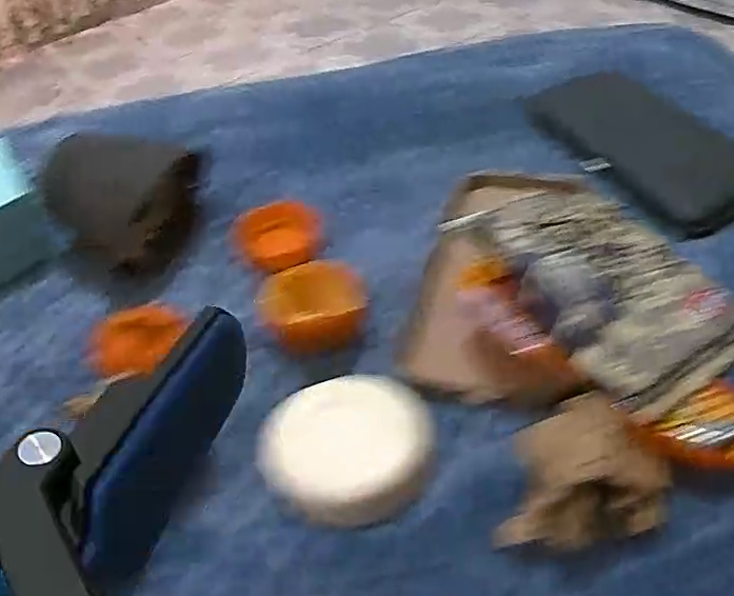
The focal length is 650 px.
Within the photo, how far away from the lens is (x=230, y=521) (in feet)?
0.747

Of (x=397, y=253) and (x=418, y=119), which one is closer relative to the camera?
(x=397, y=253)

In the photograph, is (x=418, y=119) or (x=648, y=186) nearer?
(x=648, y=186)

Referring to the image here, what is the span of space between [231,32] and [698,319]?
1987 millimetres

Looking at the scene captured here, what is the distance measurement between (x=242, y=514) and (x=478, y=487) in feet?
0.280

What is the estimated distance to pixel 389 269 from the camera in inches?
12.49

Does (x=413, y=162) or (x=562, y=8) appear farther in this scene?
(x=562, y=8)

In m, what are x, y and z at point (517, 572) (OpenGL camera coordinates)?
(0.044, -0.094, -0.201)

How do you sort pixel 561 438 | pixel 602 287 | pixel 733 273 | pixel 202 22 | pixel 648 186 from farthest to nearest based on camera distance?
pixel 202 22 → pixel 648 186 → pixel 733 273 → pixel 602 287 → pixel 561 438

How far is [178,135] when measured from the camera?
40.8cm

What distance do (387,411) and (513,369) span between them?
5.6 centimetres

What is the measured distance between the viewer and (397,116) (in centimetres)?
40.7

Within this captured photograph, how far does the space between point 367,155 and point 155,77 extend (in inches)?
62.22

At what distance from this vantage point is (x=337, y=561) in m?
0.212

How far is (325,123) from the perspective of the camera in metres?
0.408

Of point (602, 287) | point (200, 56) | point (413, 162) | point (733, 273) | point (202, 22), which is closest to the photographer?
point (602, 287)

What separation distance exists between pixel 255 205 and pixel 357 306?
118 mm

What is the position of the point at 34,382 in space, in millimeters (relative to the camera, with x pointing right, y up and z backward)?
(-158, -48, -279)

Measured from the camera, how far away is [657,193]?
31.6cm

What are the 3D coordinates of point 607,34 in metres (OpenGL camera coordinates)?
(0.189, 0.207, -0.460)

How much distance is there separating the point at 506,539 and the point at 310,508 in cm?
6.7

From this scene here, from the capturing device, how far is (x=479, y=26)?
1.833m

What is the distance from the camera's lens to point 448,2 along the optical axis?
2.018 metres
